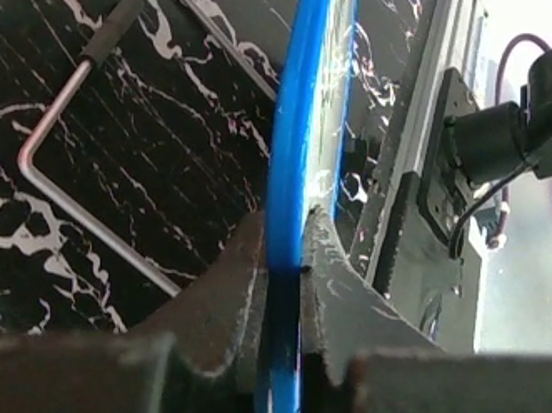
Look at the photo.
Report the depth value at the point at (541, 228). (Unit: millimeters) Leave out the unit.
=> 739
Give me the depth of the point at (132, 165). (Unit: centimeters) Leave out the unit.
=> 29.0
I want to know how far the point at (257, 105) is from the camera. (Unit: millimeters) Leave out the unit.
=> 374
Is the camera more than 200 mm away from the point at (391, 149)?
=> Yes.
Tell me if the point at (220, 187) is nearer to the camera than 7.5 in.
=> No.
